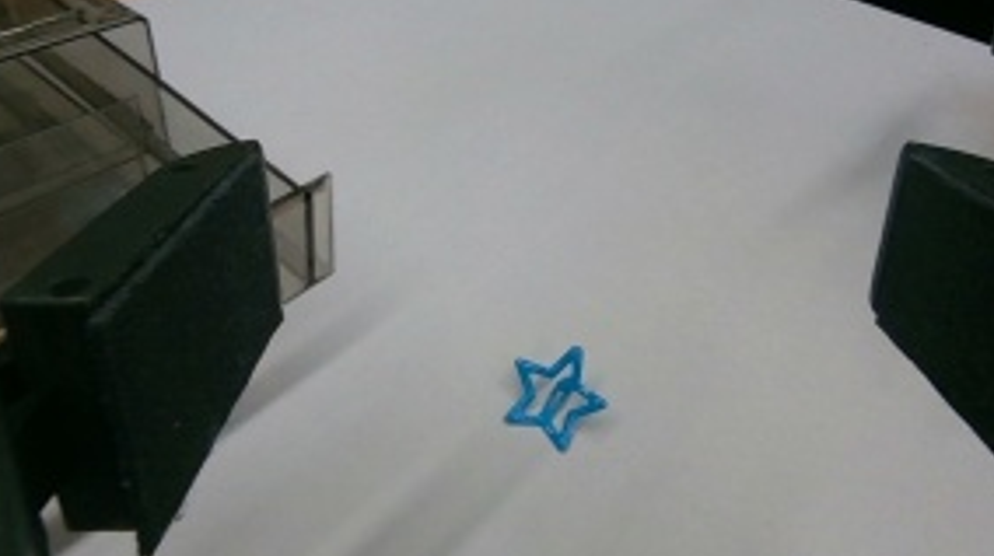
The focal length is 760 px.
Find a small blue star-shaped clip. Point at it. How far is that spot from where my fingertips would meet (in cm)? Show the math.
Where the fingertips would meet: at (590, 260), depth ~ 11.2 cm
Small blue star-shaped clip: at (575, 400), depth ~ 23.9 cm
Ahead = object depth - fingertip depth = 23.9 - 11.2 = 12.7 cm
Right of the fingertips ~ 0.8 cm
Down from the fingertips ~ 5.2 cm
Straight-line distance = sqrt(ahead**2 + right**2 + down**2) = sqrt(12.7**2 + 0.8**2 + 5.2**2) = 13.7 cm
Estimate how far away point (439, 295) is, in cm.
27.0
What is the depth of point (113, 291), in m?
0.067
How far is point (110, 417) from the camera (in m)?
0.066
